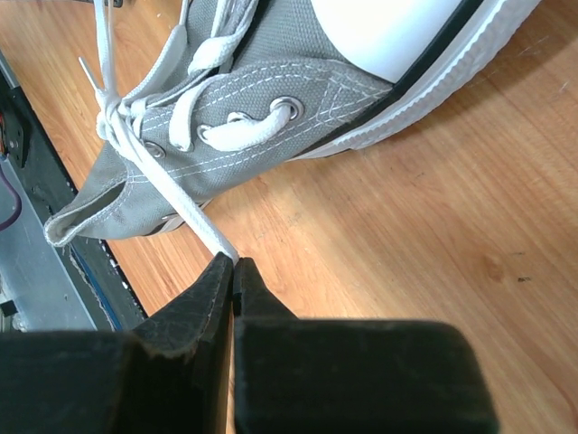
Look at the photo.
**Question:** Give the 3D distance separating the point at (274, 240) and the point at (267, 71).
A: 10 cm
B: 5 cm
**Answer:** A

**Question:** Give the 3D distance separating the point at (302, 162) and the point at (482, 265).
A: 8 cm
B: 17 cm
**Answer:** A

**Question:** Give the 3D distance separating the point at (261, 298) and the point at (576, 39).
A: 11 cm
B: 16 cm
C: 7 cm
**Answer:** A

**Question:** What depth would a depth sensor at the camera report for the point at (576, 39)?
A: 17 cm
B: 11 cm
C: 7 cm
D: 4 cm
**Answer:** B

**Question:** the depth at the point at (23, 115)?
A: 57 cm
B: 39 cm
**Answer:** B

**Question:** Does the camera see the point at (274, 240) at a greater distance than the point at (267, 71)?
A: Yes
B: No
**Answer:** A

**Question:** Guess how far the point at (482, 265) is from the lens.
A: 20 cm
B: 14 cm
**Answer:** B

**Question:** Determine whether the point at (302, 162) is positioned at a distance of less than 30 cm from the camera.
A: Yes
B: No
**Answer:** A

